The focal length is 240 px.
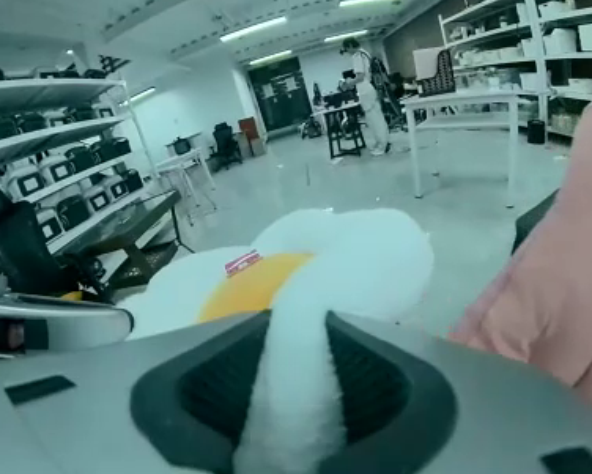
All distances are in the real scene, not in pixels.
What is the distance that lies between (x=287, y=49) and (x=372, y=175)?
4.696 m

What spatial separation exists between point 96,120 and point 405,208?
287.9 cm

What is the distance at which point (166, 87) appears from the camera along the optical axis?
4792 millimetres

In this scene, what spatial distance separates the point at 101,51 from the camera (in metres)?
2.235

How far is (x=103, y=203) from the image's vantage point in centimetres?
191.2

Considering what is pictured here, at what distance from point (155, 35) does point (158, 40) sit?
22.2 cm

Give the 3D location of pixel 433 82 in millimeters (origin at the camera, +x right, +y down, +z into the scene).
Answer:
(935, -1009, 1244)

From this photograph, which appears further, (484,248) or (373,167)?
(373,167)

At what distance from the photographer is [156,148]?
216.14 inches

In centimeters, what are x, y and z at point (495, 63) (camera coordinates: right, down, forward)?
(272.9, -223.6, 208.7)

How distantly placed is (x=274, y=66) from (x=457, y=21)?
4.250 meters

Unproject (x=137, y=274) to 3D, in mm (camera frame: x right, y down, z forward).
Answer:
(-889, 236, 1221)

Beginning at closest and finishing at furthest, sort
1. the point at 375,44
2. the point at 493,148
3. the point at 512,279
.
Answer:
the point at 512,279 < the point at 493,148 < the point at 375,44

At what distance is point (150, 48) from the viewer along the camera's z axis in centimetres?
315.3

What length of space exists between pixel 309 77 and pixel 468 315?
654.5 cm

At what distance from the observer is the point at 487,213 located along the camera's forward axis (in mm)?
1328

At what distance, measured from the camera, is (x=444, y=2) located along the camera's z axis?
2.687 metres

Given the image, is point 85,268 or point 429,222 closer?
point 85,268

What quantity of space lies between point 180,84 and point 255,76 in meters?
1.932

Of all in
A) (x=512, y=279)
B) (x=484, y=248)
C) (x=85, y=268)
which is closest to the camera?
(x=512, y=279)

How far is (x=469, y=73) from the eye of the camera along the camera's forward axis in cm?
258.5

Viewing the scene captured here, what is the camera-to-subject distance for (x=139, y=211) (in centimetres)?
121.3
